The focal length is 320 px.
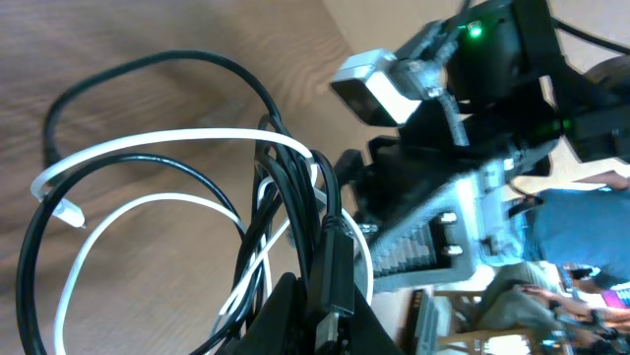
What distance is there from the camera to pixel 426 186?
0.168m

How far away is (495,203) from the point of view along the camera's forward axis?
17.4 centimetres

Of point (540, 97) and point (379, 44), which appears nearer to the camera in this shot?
point (540, 97)

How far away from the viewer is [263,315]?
0.224 ft

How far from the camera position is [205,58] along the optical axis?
15.06 inches

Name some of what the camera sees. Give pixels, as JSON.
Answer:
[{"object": "black cable", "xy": [148, 60]}]

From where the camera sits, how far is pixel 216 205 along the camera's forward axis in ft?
0.988

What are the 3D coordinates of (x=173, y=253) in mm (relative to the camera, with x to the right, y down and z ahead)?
(-124, 66, 276)

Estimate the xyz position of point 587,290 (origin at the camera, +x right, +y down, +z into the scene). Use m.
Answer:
(1.490, 0.621, 1.747)

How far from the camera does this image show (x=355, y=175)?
22.5 centimetres

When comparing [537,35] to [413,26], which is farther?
[413,26]

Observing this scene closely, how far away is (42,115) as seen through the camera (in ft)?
0.779

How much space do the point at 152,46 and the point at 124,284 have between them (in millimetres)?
241

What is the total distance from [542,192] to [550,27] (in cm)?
156.5

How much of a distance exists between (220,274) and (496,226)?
238 millimetres

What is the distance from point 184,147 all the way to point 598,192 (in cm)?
169.9

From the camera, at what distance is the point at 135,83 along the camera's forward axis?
0.306 m

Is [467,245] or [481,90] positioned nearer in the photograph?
[467,245]
